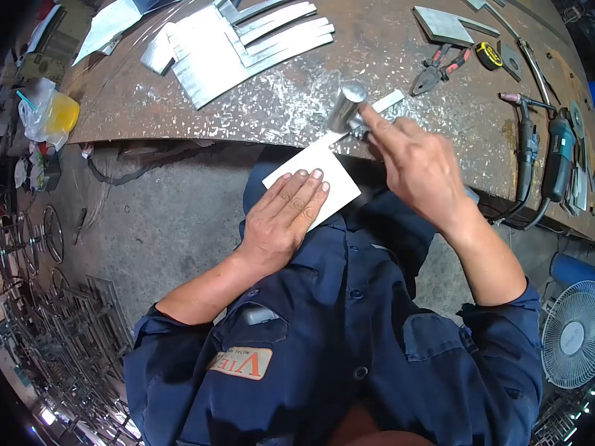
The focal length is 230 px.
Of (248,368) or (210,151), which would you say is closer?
(248,368)

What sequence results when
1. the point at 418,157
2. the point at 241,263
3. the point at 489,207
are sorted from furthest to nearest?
1. the point at 489,207
2. the point at 241,263
3. the point at 418,157

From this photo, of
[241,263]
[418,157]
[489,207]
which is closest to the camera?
[418,157]

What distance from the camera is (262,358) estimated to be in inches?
7.84

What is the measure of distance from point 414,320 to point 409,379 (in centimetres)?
8.8

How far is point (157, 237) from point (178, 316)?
3.113 ft

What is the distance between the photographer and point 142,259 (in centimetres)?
111.1

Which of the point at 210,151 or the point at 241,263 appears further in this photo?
the point at 210,151

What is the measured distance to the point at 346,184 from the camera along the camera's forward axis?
30.0 cm

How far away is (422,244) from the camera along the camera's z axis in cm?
49.5

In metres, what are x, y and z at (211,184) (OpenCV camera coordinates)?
(-0.402, -0.176, 1.003)

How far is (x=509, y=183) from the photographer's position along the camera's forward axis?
0.287 meters

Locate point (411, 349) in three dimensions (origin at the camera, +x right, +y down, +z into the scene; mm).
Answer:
(118, 135, 193)

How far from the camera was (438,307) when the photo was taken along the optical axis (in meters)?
1.020

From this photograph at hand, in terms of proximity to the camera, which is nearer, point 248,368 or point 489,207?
point 248,368

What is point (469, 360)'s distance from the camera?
15.2cm

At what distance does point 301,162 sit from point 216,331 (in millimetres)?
247

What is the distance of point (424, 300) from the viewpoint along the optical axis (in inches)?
40.38

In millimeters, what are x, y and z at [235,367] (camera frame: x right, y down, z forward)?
(-67, 148, 195)

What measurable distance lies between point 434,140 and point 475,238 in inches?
4.72

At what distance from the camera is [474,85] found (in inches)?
10.38

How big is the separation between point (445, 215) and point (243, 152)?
910mm

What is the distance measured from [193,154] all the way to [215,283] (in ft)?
2.789
